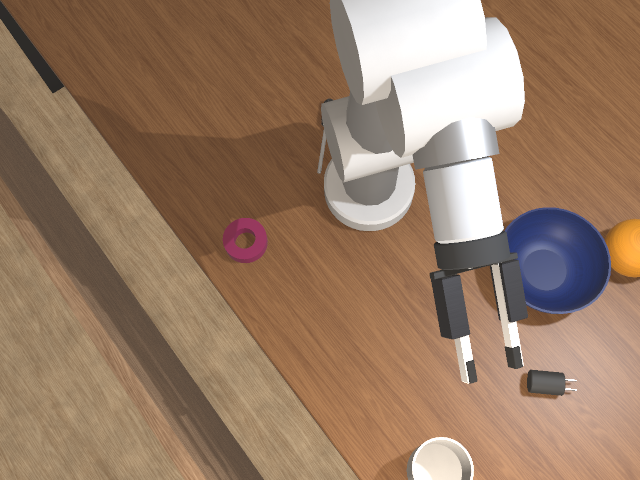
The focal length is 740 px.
The bowl located at (x=559, y=259) — depth (centimetres)? No need to be exact.
108 cm
Quick one: depth of the plug located at (x=547, y=382) (centimetres)? No need to be exact.
100 cm
From where this photo was taken, how far away is the spot at (x=371, y=223) (centimetres)? No need to be exact.
108 cm
Please tell me whether the spot at (x=241, y=38) or the spot at (x=599, y=287) is farther from the camera.
The spot at (x=241, y=38)
does the spot at (x=534, y=60) exceed 60 cm in distance from the camera
Yes
Tell me if the spot at (x=616, y=335) is nearer to the camera than 60 cm.
No
how far away is the spot at (x=567, y=247) from the camera in this shot
Give it in centimetres. No need to be exact.
108 cm
Distance of the bowl located at (x=559, y=259) relative to the plug located at (x=547, y=382) (centimetres)? No need to be exact.
19 cm
